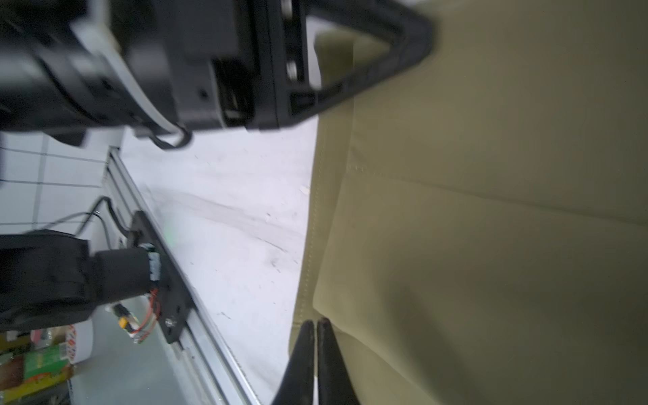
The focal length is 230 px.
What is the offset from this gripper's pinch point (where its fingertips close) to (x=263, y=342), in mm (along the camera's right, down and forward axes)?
(-48, 66, 108)

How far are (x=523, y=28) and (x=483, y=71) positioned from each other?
0.069 feet

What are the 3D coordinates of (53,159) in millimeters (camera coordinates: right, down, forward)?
(-494, -75, 425)

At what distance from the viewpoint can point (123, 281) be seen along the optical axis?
0.269 meters

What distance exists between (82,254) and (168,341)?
13.5 centimetres

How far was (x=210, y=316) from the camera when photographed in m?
0.250

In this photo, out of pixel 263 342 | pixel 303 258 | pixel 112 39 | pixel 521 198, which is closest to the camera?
pixel 112 39

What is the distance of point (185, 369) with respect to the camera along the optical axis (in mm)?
273

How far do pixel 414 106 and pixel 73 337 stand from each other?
734mm

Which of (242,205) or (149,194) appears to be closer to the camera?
(242,205)

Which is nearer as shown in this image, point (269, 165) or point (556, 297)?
point (556, 297)

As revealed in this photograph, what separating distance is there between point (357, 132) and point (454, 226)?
7.7 cm

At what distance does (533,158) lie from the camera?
0.099 meters

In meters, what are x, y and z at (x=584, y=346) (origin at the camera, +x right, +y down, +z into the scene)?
(0.111, 0.055, 0.094)

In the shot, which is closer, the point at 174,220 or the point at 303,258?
the point at 303,258

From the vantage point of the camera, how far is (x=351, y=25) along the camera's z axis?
0.103m

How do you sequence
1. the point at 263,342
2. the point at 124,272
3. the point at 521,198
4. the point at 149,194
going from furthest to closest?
1. the point at 149,194
2. the point at 124,272
3. the point at 263,342
4. the point at 521,198

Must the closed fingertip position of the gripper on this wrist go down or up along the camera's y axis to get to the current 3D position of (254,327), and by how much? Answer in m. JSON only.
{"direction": "down", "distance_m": 0.058}

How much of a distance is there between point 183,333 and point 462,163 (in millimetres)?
335

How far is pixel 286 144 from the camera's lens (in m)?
0.196

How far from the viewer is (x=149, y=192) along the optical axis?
351 millimetres

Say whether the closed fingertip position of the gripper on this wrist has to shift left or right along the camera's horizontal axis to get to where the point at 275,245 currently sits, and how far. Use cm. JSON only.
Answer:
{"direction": "left", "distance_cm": 3.7}

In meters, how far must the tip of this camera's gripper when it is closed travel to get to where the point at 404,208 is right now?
0.075

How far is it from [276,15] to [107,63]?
0.215 ft

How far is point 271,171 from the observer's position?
0.205 m

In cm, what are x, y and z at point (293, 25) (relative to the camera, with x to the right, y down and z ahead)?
(-0.9, -6.5, 8.9)

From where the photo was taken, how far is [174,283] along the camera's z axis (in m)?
0.276
